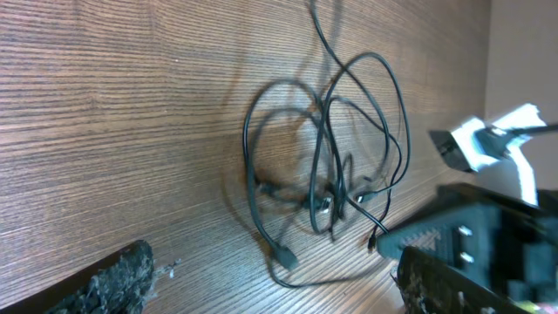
<question>Give the lateral move that would center the gripper on the black plug @ (283, 254).</question>
<answer>My estimate is 0.4 centimeters right.</answer>
<question>Let me know the depth of the black plug @ (283, 254).</question>
<answer>It's roughly 25.8 centimeters from the lens.</answer>
